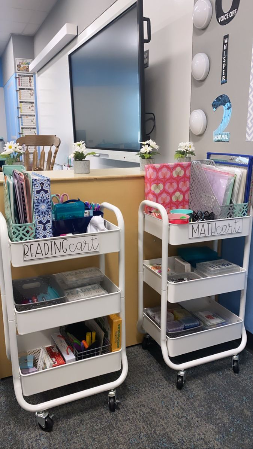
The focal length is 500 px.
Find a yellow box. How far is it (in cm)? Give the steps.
Position in the image: (111, 329)
Edges: (107, 315), (118, 350)
Span in pixels = sqrt((118 - 107)^2 + (350 - 315)^2) = 37 px
Physical span: about 14.6 cm
Distance = focal length * physical span / span in pixels = 500 * 14.6 / 37 = 197.3 cm
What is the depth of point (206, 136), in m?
2.42
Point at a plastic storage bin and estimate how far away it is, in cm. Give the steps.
Position in the image: (35, 290)
Edges: (13, 294), (63, 290)
Span in pixels = sqrt((63 - 13)^2 + (294 - 290)^2) = 50 px
Physical span: about 21.0 cm
Distance = focal length * physical span / span in pixels = 500 * 21.0 / 50 = 210.0 cm
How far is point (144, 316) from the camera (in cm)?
229.7
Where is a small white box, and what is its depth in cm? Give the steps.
Position in the image: (63, 347)
Edges: (53, 333), (72, 361)
Span in pixels = sqrt((72 - 53)^2 + (361 - 333)^2) = 34 px
Physical span: about 14.1 cm
Distance = focal length * physical span / span in pixels = 500 * 14.1 / 34 = 207.4 cm
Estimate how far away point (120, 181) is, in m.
2.22
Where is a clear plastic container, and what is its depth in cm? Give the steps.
Position in the image: (80, 277)
Edges: (57, 280), (103, 274)
Span in pixels = sqrt((103 - 57)^2 + (280 - 274)^2) = 46 px
Physical span: about 19.2 cm
Distance = focal length * physical span / span in pixels = 500 * 19.2 / 46 = 208.7 cm
